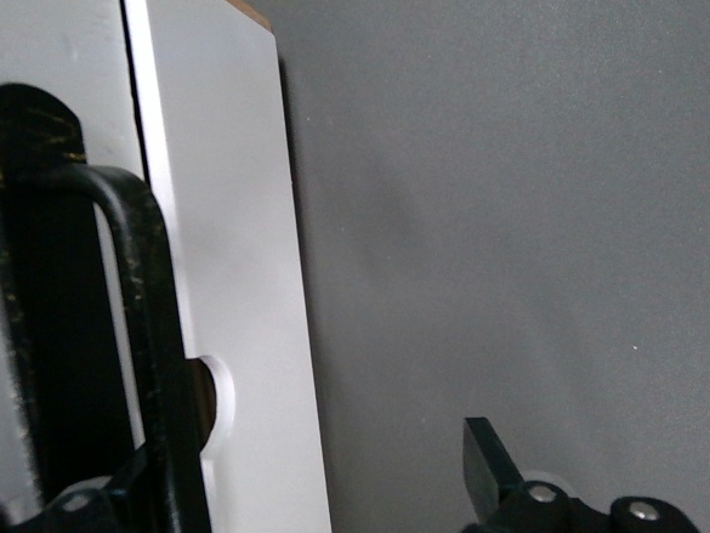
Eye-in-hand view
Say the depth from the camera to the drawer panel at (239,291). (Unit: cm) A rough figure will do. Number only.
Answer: 20
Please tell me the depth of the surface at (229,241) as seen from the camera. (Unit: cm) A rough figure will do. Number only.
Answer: 20
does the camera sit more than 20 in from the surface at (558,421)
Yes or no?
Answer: no
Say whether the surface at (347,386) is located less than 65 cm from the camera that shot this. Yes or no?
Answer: yes
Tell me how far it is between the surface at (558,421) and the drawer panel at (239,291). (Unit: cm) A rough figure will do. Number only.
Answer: 18
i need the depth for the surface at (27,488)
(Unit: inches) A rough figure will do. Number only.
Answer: 4
